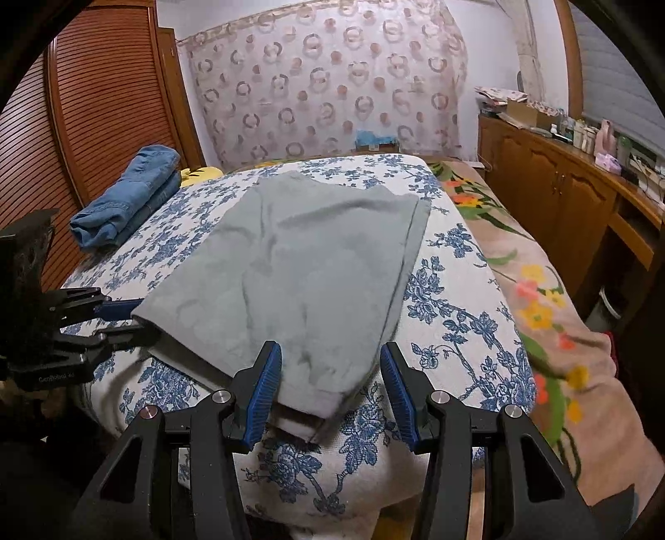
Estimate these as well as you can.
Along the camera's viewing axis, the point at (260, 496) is 9.9 centimetres out.
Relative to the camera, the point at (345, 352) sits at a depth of 14.2 centimetres.
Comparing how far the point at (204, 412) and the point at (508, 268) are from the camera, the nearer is the point at (204, 412).
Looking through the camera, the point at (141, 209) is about 38.4 centimetres away.
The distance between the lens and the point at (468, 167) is 114.5 centimetres.
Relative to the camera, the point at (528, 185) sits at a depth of 112.2 centimetres.
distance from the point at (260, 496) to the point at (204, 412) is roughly 7.4 centimetres
